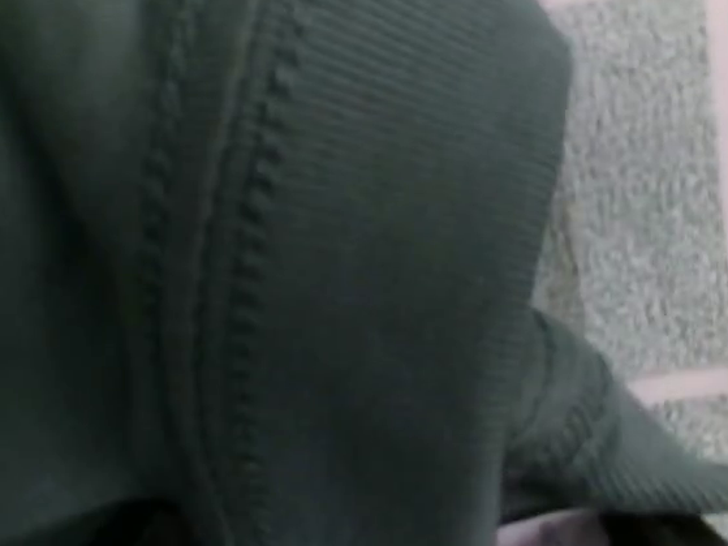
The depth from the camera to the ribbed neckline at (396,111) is 4.4 in.
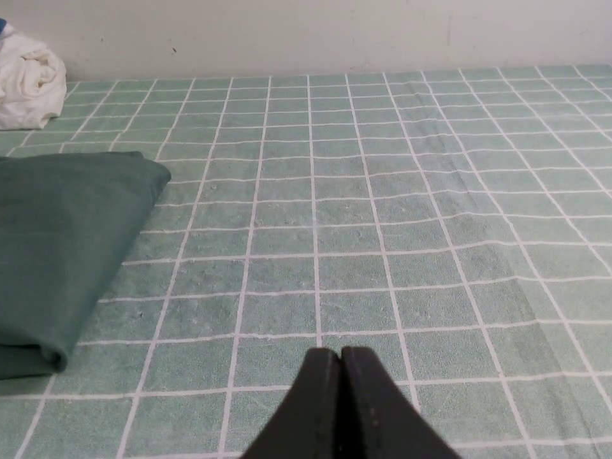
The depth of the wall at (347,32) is 29.0 in.
